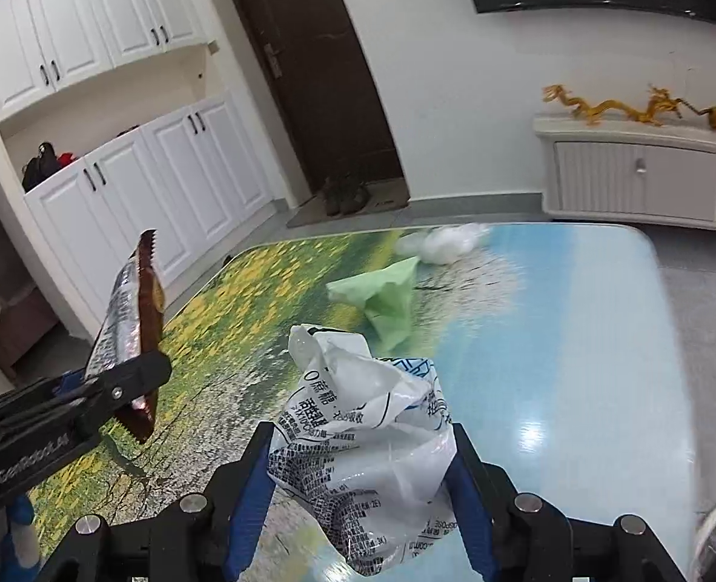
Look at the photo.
Q: Can you tell how much farther the camera is from pixel (121,205) than from the table seen at (578,351)? (in cm) Answer in a sentence.
A: Pixel (121,205) sits deeper in the scene than the table seen at (578,351), by 132.0 cm.
Q: Can you tell how much farther the camera is from the green paper scrap seen at (384,297) than from the crumpled white printed plastic bag seen at (372,443)? (in cm) Answer in a sentence.
A: The green paper scrap seen at (384,297) sits deeper in the scene than the crumpled white printed plastic bag seen at (372,443), by 19.8 cm.
Q: Can you tell how much farther the camera is from pixel (468,107) than from pixel (672,282)? (in cm) Answer in a sentence.
A: Pixel (468,107) sits deeper in the scene than pixel (672,282), by 44.9 cm.
